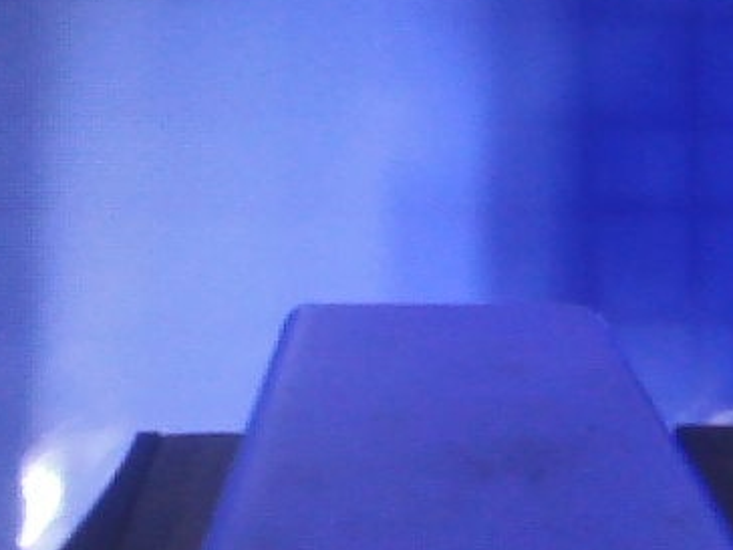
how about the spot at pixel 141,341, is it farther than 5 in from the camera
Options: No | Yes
Yes
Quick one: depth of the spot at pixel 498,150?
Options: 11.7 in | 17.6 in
11.7 in
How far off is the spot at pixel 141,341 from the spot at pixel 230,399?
1.1 in
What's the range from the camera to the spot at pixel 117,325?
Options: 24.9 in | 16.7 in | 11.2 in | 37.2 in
11.2 in
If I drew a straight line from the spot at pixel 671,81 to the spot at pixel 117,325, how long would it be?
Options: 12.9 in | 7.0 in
7.0 in
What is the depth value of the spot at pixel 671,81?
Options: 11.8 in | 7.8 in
11.8 in
